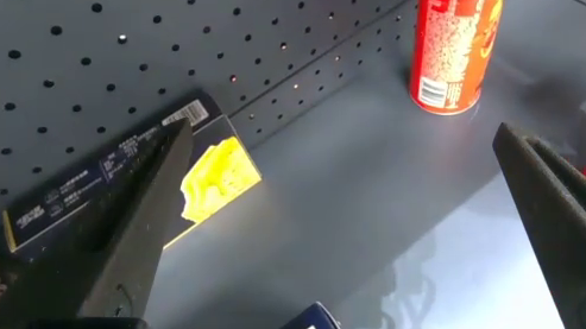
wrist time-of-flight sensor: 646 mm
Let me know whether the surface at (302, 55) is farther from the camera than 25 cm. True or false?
True.
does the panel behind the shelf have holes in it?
yes, lots of small ones
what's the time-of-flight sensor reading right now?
646 mm
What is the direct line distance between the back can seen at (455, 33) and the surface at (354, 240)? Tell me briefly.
approx 17.6 cm
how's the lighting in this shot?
it's uneven, with a bright glare at the lower right and darker shadows elsewhere.
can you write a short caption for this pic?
a gripper reaches over a grey metal shelf holding a dark box and an orange-red can.
